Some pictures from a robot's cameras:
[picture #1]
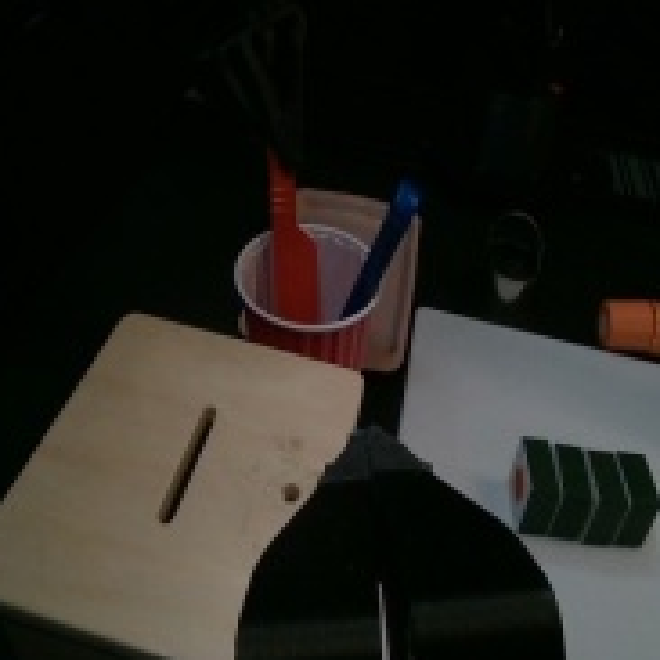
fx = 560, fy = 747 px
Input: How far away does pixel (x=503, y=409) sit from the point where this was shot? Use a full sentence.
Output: Along the camera's viewing axis, pixel (x=503, y=409) is 0.470 metres out.
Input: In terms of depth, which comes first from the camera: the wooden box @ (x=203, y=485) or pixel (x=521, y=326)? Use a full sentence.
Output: The wooden box @ (x=203, y=485) and pixel (x=521, y=326) differ in depth, and the closer of them is the wooden box @ (x=203, y=485).
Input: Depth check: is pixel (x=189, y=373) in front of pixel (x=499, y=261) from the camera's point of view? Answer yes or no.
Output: Yes
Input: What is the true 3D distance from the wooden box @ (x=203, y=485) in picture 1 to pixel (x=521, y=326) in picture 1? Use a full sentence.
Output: Going straight from the wooden box @ (x=203, y=485) in picture 1 to pixel (x=521, y=326) in picture 1 covers 0.383 metres.
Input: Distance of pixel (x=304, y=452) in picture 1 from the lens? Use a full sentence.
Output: The camera sees pixel (x=304, y=452) in picture 1 at a depth of 0.281 metres.
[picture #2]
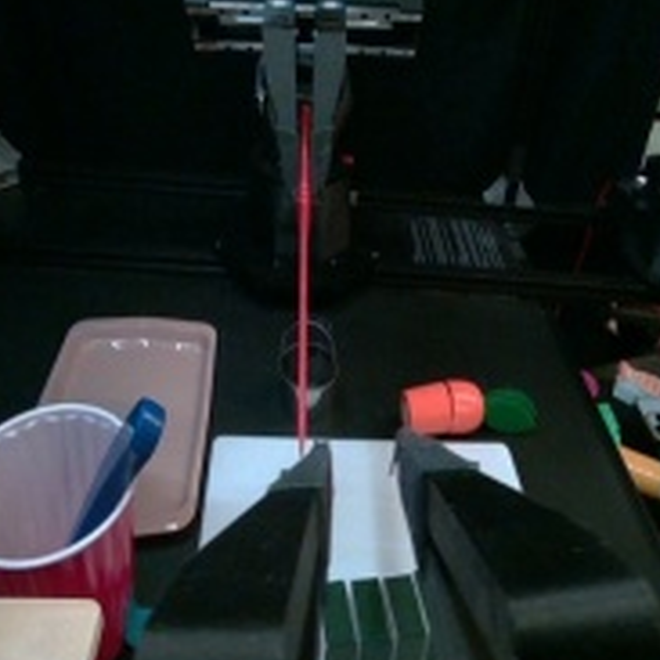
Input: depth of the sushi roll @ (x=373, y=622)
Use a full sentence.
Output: From the lens, the sushi roll @ (x=373, y=622) is about 0.355 metres away.
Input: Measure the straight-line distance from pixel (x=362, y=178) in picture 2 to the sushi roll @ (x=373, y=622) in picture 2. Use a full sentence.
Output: The straight-line distance between pixel (x=362, y=178) in picture 2 and the sushi roll @ (x=373, y=622) in picture 2 is 0.605 metres.
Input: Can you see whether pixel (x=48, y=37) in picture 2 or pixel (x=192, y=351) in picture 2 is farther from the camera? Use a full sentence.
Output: Of the pair pixel (x=48, y=37) in picture 2 and pixel (x=192, y=351) in picture 2, the one farther out is pixel (x=48, y=37) in picture 2.
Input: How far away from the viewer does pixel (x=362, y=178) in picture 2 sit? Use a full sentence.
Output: The distance between the camera and pixel (x=362, y=178) in picture 2 comes out to 0.869 metres.
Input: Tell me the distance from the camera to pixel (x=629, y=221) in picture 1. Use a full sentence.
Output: The z-distance from the camera to pixel (x=629, y=221) in picture 1 is 0.691 metres.
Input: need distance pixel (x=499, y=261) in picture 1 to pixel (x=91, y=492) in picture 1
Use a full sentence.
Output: The real-world distance between pixel (x=499, y=261) in picture 1 and pixel (x=91, y=492) in picture 1 is approximately 0.454 metres.
